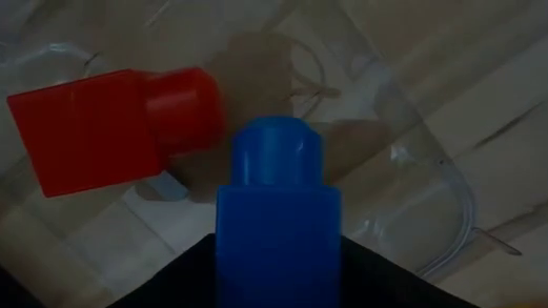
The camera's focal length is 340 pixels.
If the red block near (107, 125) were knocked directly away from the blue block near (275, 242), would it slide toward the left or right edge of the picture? left
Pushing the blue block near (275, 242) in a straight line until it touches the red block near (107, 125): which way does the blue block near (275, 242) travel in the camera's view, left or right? left
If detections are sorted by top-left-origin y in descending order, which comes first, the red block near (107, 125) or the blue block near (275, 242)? the blue block
